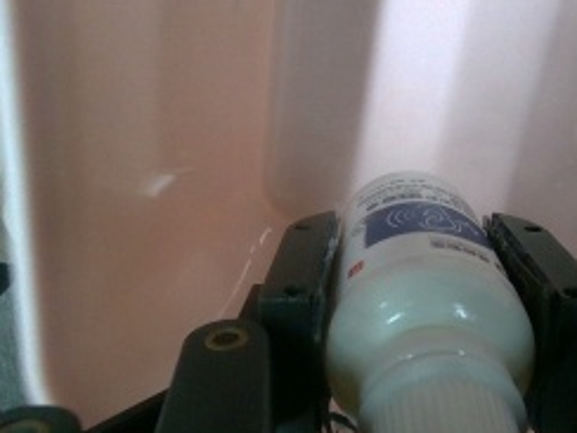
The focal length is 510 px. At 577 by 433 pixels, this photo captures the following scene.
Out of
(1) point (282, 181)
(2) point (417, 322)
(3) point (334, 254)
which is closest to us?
(2) point (417, 322)

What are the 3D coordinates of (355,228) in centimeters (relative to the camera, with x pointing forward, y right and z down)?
(9.4, 1.3, 0.2)

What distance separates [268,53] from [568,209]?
4.91 inches

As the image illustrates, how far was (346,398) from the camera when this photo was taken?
7.5 centimetres

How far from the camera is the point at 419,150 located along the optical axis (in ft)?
0.611

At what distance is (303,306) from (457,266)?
24 millimetres

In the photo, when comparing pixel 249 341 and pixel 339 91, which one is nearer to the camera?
pixel 249 341

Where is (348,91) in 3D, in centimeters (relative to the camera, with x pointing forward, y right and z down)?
(18.4, 2.2, -4.5)

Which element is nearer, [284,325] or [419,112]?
[284,325]

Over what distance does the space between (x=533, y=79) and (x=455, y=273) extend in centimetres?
12.7

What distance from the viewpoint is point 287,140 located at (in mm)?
196

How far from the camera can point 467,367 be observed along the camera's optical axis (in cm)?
6.2

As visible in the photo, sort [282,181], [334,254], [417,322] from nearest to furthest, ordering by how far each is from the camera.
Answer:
[417,322]
[334,254]
[282,181]

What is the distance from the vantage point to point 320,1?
0.176m

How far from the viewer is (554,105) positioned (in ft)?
0.559

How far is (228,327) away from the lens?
77mm

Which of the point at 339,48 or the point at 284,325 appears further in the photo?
the point at 339,48

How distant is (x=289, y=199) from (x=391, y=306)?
0.442ft

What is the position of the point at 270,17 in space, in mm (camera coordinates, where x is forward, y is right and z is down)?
(181, -5, -68)

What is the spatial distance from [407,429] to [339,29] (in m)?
0.149

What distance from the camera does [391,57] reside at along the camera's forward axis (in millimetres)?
177

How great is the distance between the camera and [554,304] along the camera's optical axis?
7.1 centimetres

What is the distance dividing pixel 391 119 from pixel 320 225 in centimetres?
9.5
